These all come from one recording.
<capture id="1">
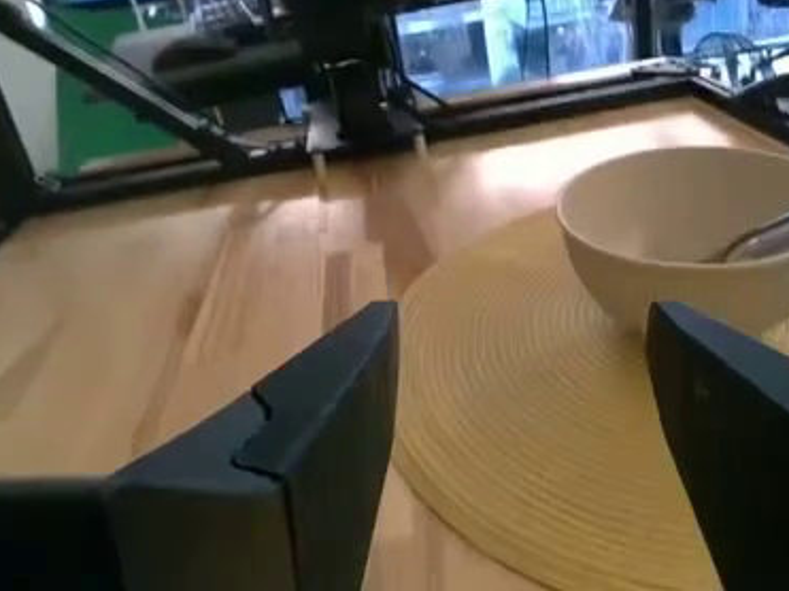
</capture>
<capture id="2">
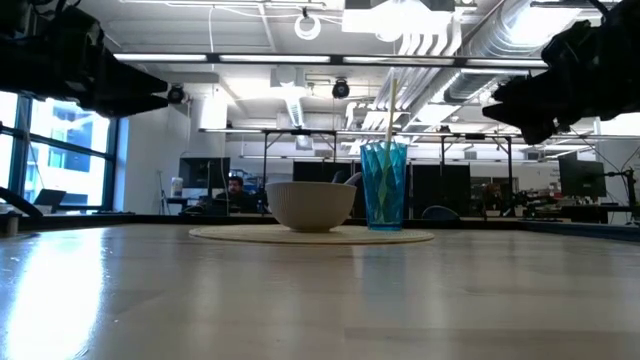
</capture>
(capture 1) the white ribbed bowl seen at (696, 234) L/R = Right.
